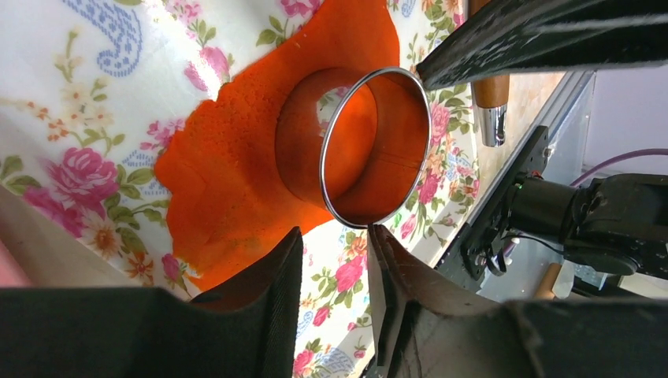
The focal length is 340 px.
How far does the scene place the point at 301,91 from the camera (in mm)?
143

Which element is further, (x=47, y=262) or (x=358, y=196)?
(x=358, y=196)

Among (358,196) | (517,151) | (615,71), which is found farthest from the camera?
(615,71)

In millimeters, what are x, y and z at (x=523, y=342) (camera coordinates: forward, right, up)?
(37, 20, -17)

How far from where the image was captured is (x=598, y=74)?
1.753ft

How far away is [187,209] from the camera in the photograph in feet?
0.424

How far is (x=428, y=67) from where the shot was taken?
119 mm

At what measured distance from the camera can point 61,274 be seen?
0.109m

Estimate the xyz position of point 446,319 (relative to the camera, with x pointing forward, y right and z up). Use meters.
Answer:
(0.053, 0.017, -0.020)

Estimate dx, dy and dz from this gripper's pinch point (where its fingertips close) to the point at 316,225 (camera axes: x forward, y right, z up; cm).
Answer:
(3.3, -1.2, 0.0)

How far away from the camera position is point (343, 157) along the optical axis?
0.179 m

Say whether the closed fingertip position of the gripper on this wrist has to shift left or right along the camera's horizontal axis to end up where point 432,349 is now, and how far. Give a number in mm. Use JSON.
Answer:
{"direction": "right", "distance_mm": 16}

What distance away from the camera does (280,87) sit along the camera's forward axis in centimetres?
14.2

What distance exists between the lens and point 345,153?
17.9cm

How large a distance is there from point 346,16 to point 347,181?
8.1 centimetres

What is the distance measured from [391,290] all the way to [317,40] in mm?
110

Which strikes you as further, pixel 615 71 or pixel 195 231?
pixel 615 71

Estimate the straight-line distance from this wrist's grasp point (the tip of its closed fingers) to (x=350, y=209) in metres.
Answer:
0.021

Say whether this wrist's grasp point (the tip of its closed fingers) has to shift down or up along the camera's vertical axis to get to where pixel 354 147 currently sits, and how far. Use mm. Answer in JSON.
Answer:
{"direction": "up", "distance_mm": 41}

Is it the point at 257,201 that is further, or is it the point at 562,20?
the point at 257,201

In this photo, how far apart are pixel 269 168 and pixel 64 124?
0.236 feet

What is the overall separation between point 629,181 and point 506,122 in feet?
0.381

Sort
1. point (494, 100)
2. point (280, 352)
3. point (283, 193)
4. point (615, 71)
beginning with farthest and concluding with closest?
point (615, 71), point (494, 100), point (283, 193), point (280, 352)

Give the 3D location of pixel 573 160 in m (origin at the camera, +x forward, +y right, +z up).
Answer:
(0.590, 0.410, 0.050)

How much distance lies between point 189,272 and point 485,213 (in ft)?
0.996

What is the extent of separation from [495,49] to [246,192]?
0.354 feet

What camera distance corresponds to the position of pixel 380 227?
14.4 cm
